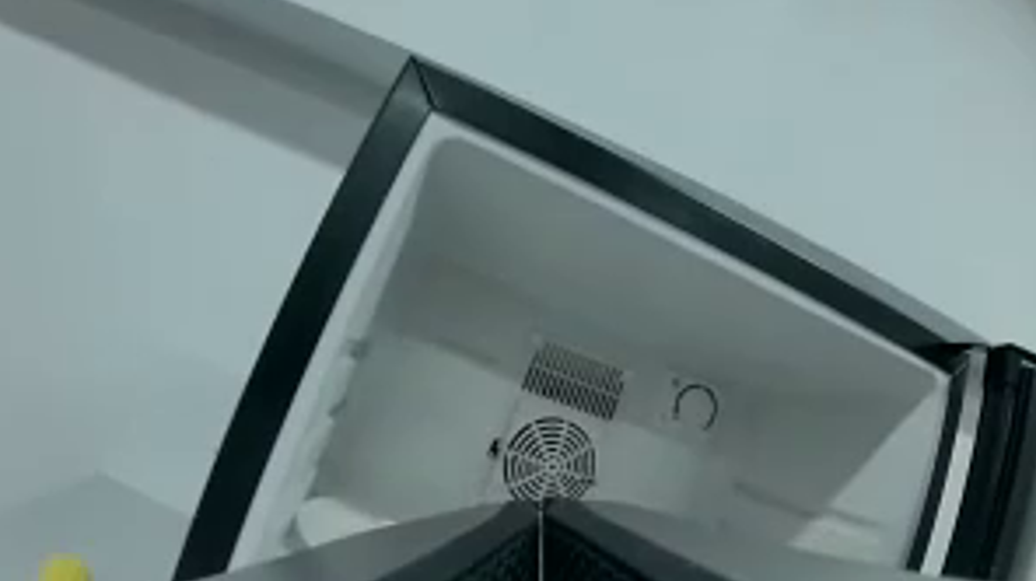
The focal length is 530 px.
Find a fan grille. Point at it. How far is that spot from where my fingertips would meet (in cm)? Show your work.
Where the fingertips would meet: at (570, 494), depth ≈ 11.0 cm
Fan grille: at (554, 456), depth ≈ 42.3 cm
Ahead = object depth - fingertip depth = 42.3 - 11.0 = 31.3 cm
Right of the fingertips ≈ 0.9 cm
Down from the fingertips ≈ 11.7 cm
Total distance = sqrt(ahead^2 + right^2 + down^2) = sqrt(31.3^2 + 0.9^2 + 11.7^2) = 33.4 cm
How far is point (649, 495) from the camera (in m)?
0.450
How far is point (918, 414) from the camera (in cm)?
30.9
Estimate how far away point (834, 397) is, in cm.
38.0
